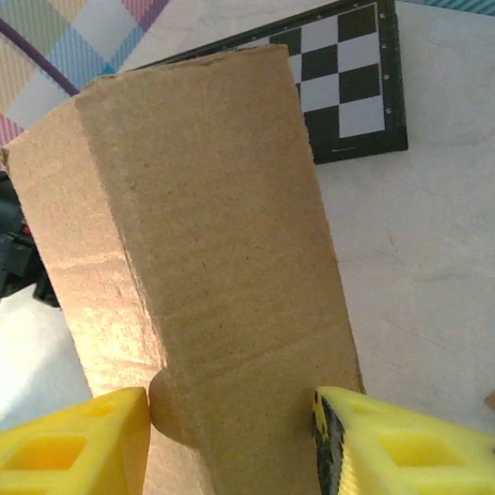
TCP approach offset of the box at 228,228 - 1.2 cm
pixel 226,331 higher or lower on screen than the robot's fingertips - higher
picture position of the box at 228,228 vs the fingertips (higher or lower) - higher
